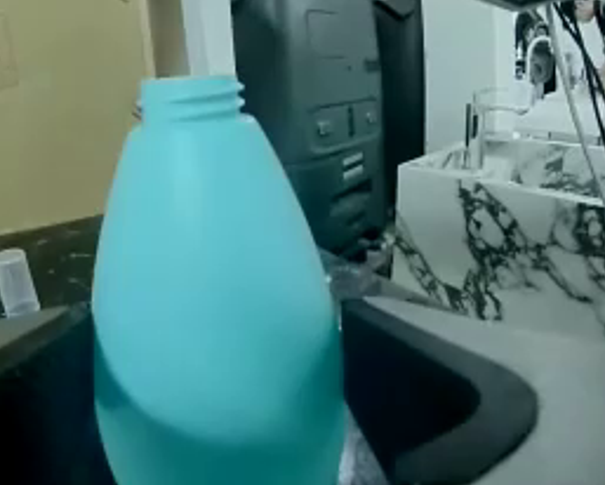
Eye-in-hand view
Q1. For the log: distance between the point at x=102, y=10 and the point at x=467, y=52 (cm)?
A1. 109.7 centimetres

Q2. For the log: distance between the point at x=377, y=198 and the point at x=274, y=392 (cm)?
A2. 114.3 centimetres

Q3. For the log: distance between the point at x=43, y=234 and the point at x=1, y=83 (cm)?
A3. 15.9 centimetres

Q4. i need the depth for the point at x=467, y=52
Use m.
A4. 0.996 metres

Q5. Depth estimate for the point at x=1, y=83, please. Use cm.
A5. 21.8 centimetres

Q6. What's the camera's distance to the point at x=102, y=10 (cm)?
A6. 24.4 centimetres

